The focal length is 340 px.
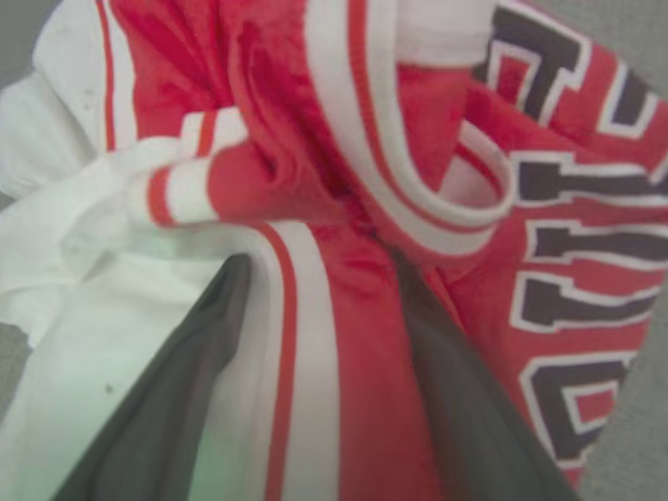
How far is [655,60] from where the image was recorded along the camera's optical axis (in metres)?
0.13

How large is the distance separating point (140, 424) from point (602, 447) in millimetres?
147

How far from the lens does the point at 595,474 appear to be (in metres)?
0.12

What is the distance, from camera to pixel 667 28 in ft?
0.45

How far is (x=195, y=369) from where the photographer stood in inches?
2.72

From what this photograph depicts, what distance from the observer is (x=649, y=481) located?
0.383ft

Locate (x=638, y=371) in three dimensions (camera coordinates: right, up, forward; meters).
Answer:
(0.108, -0.043, 0.119)

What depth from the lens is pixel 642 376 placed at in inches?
4.69

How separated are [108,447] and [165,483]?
0.036 ft

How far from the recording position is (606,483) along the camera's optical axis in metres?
0.12

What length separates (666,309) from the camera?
121mm

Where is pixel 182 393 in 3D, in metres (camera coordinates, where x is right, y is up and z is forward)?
(-0.029, -0.027, 0.065)

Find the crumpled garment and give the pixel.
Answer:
(374, 175)
